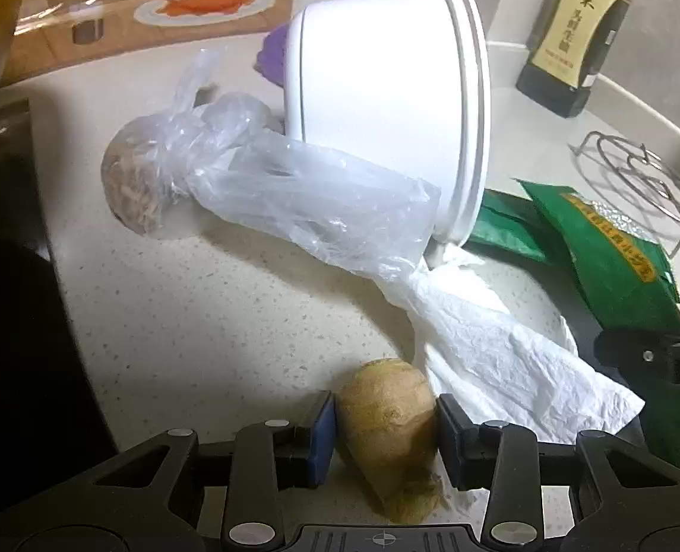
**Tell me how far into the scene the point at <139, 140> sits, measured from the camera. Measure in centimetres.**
20.8

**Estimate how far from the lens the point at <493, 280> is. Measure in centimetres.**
23.9

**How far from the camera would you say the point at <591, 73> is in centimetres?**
43.3

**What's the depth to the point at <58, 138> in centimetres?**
26.7

